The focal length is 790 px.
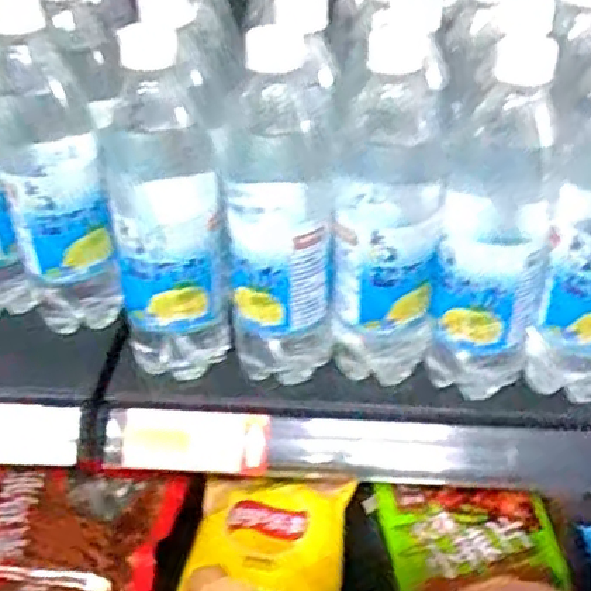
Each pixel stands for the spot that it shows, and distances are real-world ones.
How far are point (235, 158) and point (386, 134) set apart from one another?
93 millimetres

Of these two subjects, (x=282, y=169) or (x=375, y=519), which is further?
(x=375, y=519)

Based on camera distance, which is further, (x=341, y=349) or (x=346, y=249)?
(x=341, y=349)

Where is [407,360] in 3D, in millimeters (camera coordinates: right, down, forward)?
(78, 45, 543)

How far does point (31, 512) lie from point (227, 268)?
45.8 cm

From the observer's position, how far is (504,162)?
43.9 cm

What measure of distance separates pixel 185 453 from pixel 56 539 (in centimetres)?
34.9

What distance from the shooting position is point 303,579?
28.95 inches

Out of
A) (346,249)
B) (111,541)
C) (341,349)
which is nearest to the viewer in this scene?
(346,249)

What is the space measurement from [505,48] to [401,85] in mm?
58

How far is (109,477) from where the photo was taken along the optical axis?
859 mm

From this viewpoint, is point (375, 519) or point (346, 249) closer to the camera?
point (346, 249)

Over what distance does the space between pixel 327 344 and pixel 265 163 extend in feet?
0.454

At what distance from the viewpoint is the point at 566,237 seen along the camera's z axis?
0.458 m

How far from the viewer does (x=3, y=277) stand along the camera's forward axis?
59.0cm

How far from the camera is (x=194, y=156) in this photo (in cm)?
49.9

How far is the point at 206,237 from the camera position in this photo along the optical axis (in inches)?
18.89

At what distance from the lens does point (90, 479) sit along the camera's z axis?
2.804 ft

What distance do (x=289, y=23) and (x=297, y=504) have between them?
48.7 centimetres

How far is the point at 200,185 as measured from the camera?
516 millimetres

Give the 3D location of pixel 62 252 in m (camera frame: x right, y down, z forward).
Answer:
(-0.160, -0.029, 0.544)

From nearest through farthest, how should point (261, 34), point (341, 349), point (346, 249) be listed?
point (261, 34) < point (346, 249) < point (341, 349)

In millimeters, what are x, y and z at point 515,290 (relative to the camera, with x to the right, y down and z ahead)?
(132, -3, 467)
